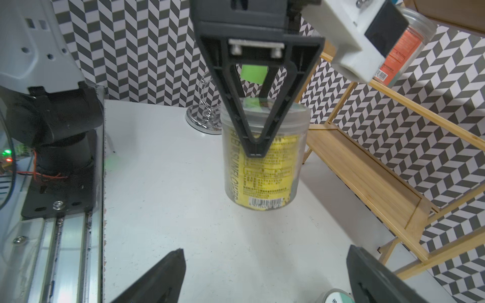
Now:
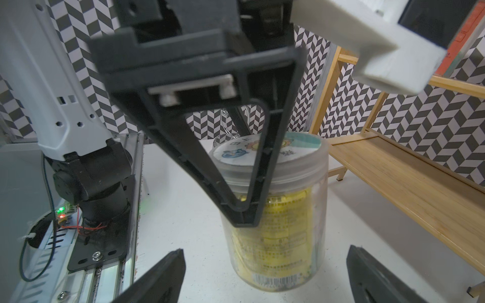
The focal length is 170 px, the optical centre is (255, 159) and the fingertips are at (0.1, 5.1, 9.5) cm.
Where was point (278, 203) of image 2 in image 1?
[279, 142]
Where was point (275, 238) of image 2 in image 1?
[272, 169]
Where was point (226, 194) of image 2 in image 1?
[248, 130]
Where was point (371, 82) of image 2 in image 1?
[343, 70]
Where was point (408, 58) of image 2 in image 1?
[366, 58]
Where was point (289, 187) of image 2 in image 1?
[288, 131]
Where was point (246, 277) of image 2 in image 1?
[243, 202]
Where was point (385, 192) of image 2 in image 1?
[336, 169]
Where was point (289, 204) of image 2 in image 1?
[285, 144]
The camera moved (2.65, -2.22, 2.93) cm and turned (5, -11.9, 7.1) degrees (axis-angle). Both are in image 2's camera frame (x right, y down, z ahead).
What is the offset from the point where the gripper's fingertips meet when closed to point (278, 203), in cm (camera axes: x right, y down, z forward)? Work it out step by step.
Same point in image 1: (279, 142)
Lens distortion: small, but non-square pixels can throw off triangulation
Estimated depth: about 9.0 cm
Right of the camera = (x - centre x) * depth / focal length = (278 - 255) * 9.0 / 170 = 1.2 cm
Down from the camera = (y - centre y) * depth / focal length = (203 - 159) * 9.0 / 170 = 2.3 cm
From the fingertips = (right, down, depth) - fingertips = (1.2, 2.3, 9.0) - (0.1, 5.1, 9.5) = (1.1, -2.8, -0.5) cm
Between the fingers? no
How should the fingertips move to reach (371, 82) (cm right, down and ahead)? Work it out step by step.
Same point in image 1: (343, 70)
Lens distortion: small, but non-square pixels can throw off triangulation
Estimated depth: about 9.2 cm
Right of the camera: about 6.2 cm
Down from the camera: about -3.9 cm
From the fingertips = (right, down, depth) - fingertips = (6.2, -3.9, 9.2) - (0.1, 5.1, 9.5) = (6.1, -9.0, -0.3) cm
Between the fingers? no
